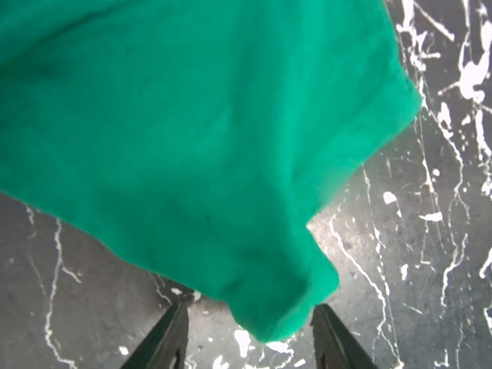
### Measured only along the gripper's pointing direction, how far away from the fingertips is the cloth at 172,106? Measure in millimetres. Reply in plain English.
The approach-axis offset between the TCP and the cloth at 172,106 is 51 millimetres.

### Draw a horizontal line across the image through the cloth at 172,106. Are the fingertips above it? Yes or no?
No.

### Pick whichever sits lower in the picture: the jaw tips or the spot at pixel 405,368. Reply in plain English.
In the picture, the spot at pixel 405,368 appears lower than the jaw tips.

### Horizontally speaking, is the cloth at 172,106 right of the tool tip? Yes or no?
No

